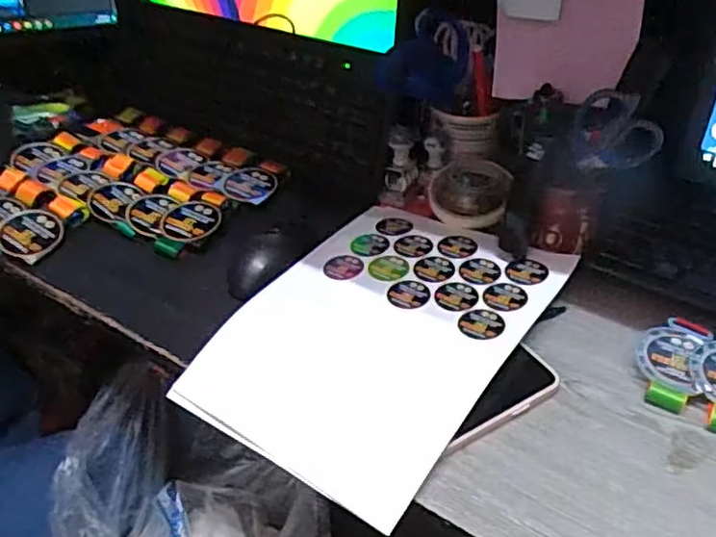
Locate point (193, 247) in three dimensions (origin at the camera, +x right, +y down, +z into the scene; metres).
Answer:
(-0.162, -0.020, 0.641)

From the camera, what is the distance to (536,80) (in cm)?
62.4

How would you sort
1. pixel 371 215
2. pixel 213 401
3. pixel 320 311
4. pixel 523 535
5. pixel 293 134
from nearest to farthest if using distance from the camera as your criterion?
pixel 523 535
pixel 213 401
pixel 320 311
pixel 371 215
pixel 293 134

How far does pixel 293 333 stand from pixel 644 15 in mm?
408

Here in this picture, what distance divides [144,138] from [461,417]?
0.567m

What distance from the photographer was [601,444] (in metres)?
0.468

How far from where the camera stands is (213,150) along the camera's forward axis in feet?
2.591

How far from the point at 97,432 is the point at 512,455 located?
16.95 inches

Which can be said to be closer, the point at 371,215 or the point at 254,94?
the point at 371,215

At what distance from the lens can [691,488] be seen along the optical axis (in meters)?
0.440

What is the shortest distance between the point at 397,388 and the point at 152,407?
0.378 metres

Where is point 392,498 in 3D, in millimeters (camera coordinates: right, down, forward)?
(23, 153, 431)

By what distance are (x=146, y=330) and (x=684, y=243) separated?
487 millimetres

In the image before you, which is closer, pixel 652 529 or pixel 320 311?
pixel 652 529

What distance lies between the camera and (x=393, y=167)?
2.250 feet

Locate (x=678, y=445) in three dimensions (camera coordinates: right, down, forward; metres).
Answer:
(0.231, 0.127, 0.468)

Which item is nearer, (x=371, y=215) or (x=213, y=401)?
(x=213, y=401)

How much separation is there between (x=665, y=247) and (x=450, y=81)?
10.18 inches

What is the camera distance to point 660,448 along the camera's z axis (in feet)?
1.527

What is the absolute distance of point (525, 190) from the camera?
56.3 centimetres

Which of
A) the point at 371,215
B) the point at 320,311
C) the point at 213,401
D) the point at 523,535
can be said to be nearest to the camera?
the point at 523,535

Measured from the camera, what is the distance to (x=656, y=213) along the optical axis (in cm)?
58.5

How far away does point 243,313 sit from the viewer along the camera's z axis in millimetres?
557
